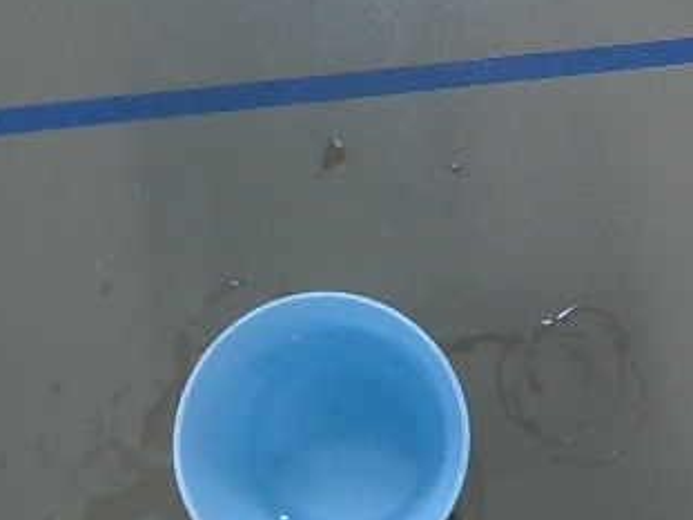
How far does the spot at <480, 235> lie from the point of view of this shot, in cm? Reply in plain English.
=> Relative to the camera, the spot at <480, 235> sits at a depth of 36.5 cm.
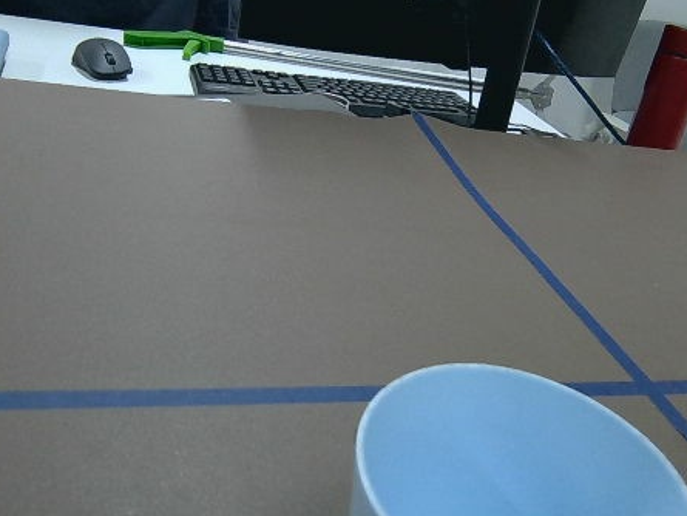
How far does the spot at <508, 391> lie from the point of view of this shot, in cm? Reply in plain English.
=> Relative to the camera, the spot at <508, 391> sits at a depth of 18.9 cm.
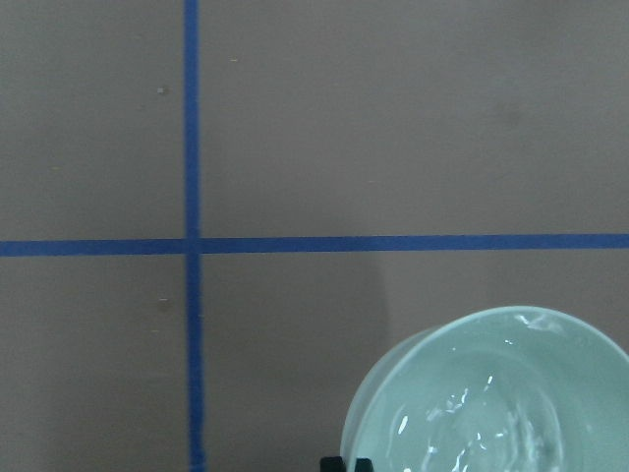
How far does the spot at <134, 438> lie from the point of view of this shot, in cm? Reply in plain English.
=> Relative to the camera, the spot at <134, 438> sits at a depth of 28.6 cm.
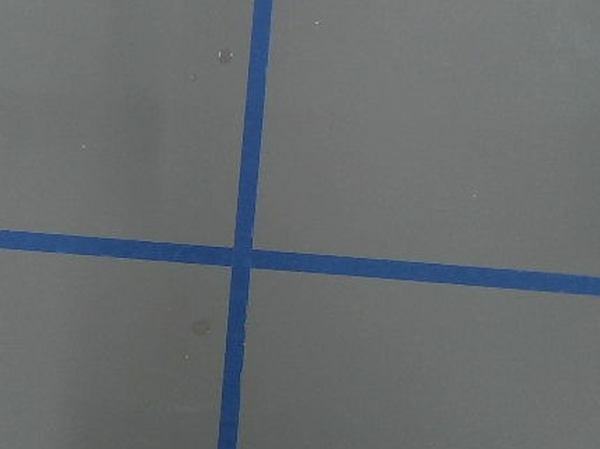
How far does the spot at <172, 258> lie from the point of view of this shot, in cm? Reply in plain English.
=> Relative to the camera, the spot at <172, 258> sits at a depth of 34.3 cm.
